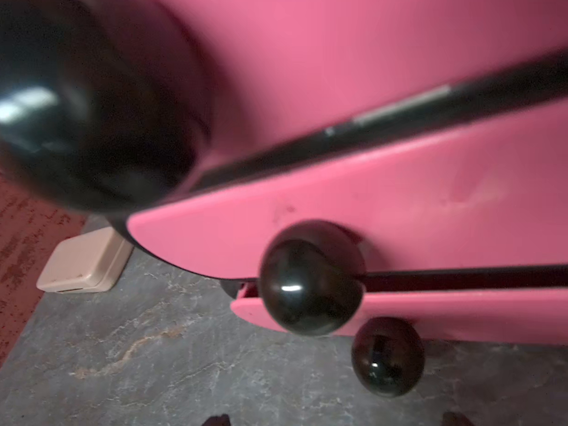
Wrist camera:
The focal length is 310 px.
The span of the black knob located at [387, 348] from edge to edge is 2.8 cm.
The distance between the camera and the black knob located at [387, 348] comes out to 12.0 cm.
